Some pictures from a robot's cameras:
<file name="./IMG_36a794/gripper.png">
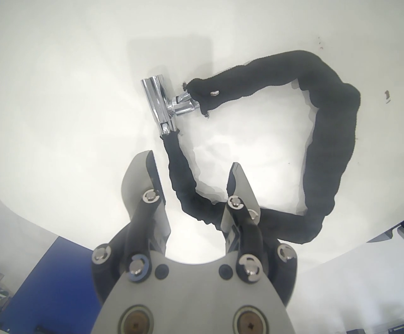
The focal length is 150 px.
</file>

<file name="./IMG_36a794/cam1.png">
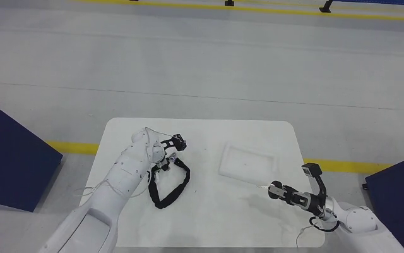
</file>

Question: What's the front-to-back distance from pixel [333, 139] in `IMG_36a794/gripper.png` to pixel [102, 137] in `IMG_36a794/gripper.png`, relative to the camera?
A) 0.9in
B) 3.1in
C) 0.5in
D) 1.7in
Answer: D) 1.7in

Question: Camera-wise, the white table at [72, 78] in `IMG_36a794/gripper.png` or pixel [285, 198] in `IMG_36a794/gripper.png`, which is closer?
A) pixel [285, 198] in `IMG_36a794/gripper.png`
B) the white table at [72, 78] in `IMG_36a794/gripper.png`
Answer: B) the white table at [72, 78] in `IMG_36a794/gripper.png`

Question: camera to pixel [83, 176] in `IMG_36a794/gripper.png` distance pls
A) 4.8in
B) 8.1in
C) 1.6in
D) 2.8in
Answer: B) 8.1in

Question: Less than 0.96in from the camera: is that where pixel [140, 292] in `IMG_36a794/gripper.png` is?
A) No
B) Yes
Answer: A) No

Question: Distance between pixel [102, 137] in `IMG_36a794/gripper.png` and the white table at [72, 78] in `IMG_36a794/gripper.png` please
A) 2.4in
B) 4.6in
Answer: A) 2.4in

